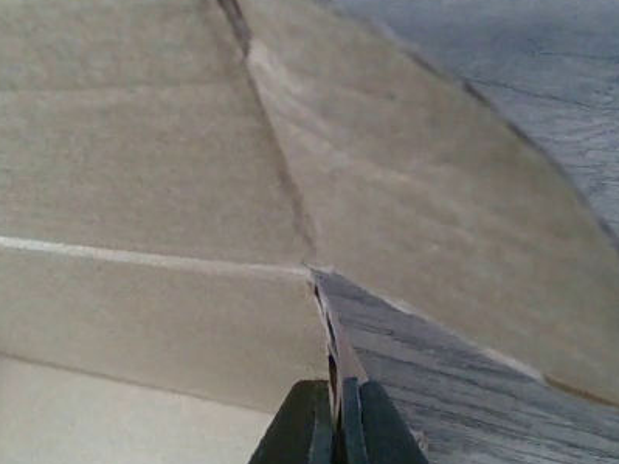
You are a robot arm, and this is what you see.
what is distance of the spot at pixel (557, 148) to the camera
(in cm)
23.8 cm.

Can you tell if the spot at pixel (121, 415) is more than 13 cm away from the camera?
Yes.

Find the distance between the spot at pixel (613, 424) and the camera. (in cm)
19.7 cm.

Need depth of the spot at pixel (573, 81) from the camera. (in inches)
9.7 in.

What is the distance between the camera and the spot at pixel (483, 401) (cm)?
21.0 cm.

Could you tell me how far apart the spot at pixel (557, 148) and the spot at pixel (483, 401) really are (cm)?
10.4 cm.

